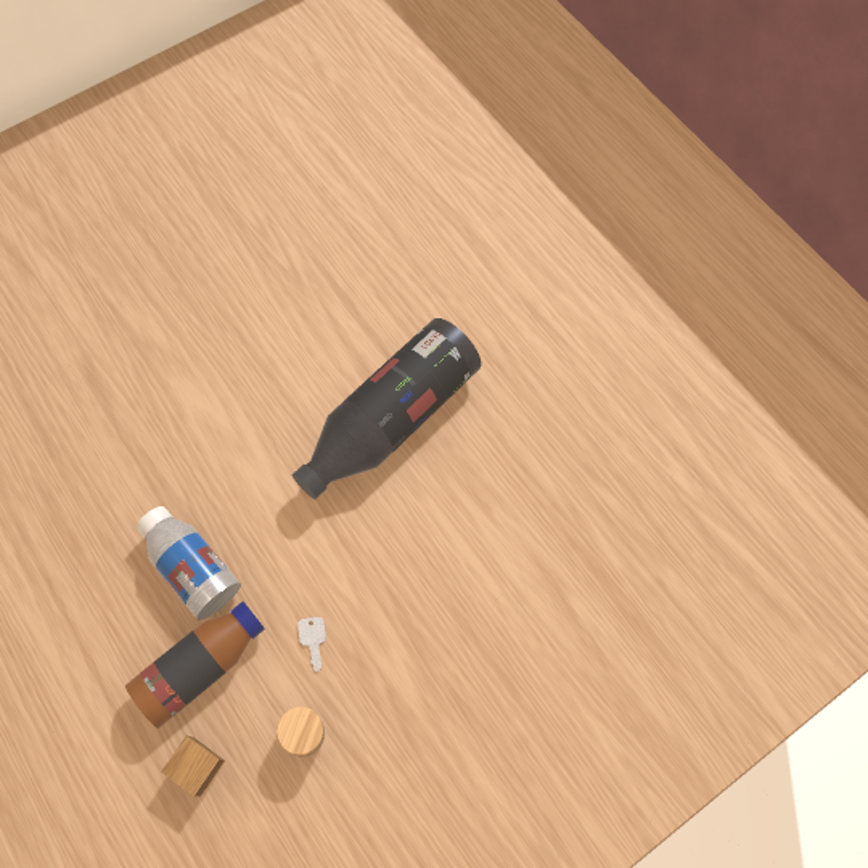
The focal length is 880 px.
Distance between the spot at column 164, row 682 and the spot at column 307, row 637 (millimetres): 123
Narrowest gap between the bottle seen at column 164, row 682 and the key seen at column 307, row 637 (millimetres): 30
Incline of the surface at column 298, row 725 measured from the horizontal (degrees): 0
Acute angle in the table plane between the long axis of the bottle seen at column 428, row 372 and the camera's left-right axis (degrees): 47
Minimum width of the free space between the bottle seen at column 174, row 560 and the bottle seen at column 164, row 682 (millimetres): 5
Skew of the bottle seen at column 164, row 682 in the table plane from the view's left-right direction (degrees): 42
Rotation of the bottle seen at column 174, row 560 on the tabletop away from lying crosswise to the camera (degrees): 47
